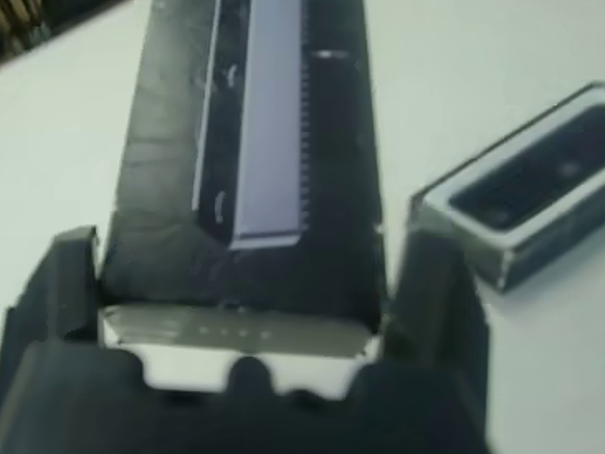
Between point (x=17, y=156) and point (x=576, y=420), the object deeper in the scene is point (x=17, y=156).
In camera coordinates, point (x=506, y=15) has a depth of 35.3 cm.
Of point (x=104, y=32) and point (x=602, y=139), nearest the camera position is point (x=602, y=139).
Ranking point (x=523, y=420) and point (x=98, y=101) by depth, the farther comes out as point (x=98, y=101).
